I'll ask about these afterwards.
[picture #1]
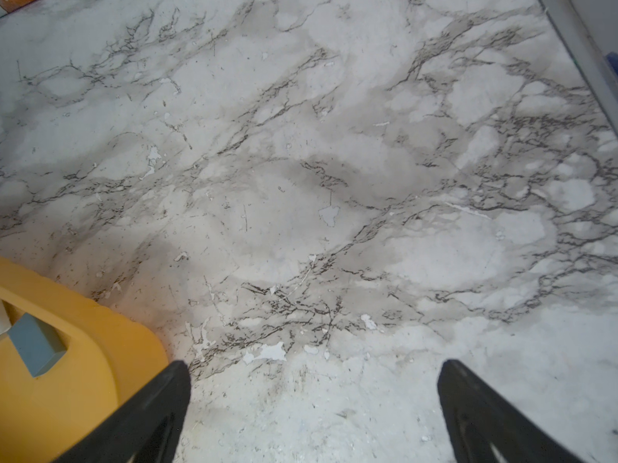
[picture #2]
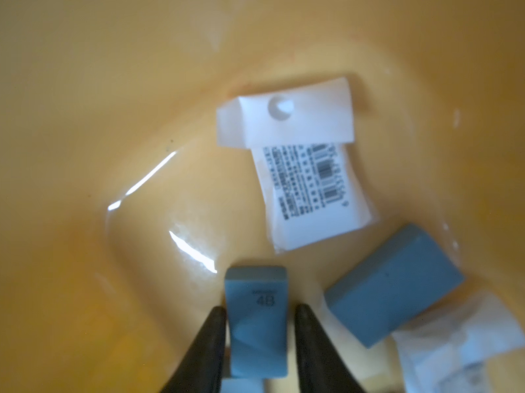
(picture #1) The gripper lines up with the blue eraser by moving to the left.
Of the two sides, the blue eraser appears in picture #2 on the right.
